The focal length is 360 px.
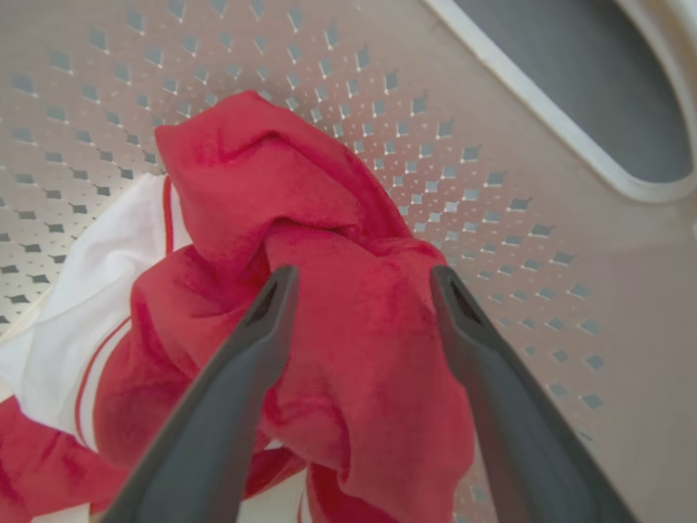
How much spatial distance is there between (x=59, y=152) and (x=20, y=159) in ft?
0.04

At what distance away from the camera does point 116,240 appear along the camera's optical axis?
16.6 centimetres

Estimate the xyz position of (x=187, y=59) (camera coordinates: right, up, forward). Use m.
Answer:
(-0.056, 0.070, 0.123)

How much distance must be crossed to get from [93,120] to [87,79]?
1.8 centimetres

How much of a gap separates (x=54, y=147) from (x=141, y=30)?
0.178 feet

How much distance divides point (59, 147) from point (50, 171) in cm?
1.1

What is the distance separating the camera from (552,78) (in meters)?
0.26

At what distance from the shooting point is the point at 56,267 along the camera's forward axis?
6.71 inches

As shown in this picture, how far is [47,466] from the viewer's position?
0.17 meters

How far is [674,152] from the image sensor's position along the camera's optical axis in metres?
0.26

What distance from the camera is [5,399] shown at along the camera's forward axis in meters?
0.17

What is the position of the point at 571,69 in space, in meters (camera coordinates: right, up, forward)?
(0.182, 0.157, 0.266)

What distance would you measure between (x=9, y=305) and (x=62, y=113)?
0.320ft

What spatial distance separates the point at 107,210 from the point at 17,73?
77mm

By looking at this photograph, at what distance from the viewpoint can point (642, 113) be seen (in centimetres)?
26.7

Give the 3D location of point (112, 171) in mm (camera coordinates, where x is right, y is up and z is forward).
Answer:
(-100, 38, 154)

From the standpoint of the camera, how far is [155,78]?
0.414 feet

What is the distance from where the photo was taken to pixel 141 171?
164 millimetres
